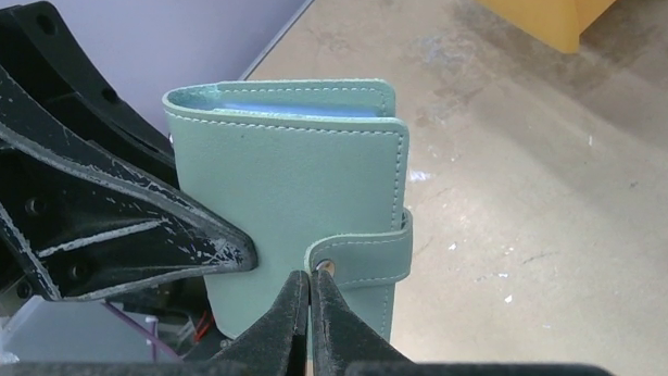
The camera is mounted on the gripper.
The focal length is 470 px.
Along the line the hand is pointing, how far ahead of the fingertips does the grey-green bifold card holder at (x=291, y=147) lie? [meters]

0.026

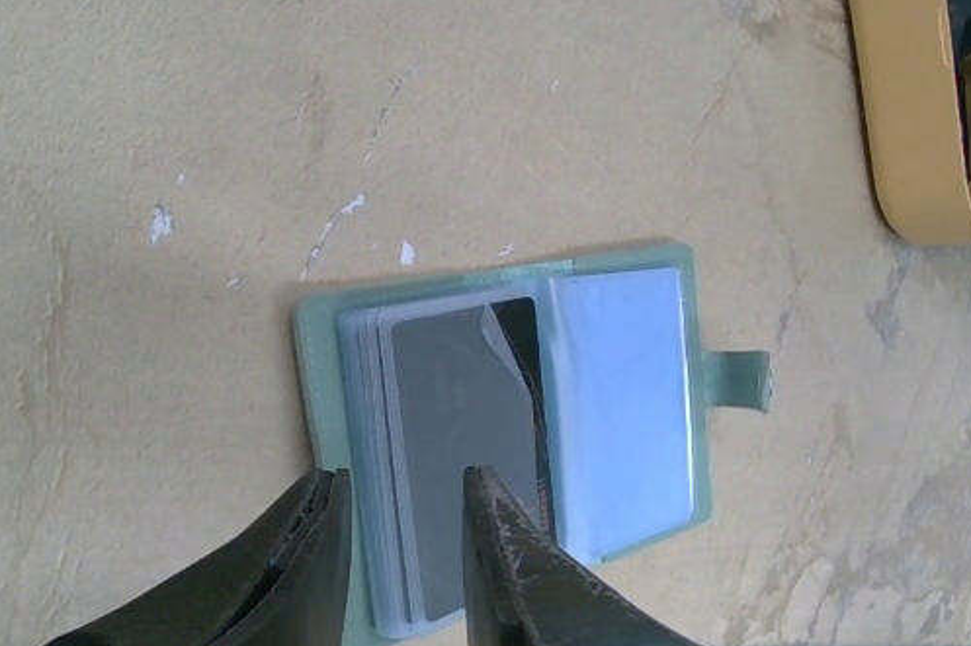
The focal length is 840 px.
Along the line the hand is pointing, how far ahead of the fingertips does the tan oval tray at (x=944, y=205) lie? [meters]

0.207

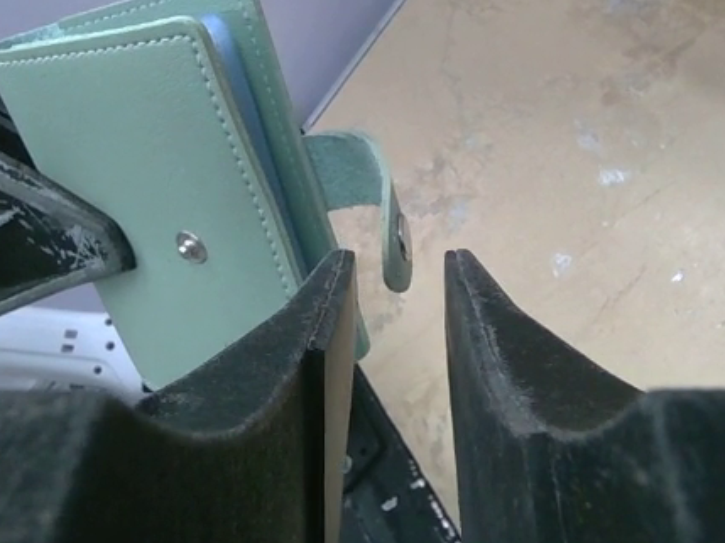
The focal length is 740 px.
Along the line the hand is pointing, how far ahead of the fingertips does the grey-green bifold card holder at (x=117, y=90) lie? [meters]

0.035

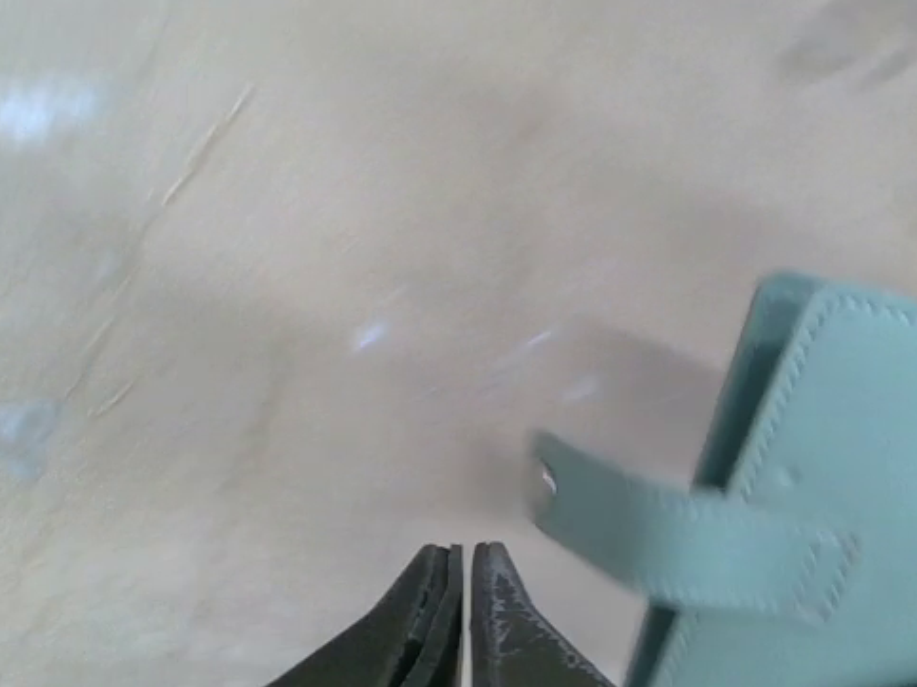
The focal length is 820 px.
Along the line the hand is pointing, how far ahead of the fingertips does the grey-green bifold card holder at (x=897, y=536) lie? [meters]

0.006

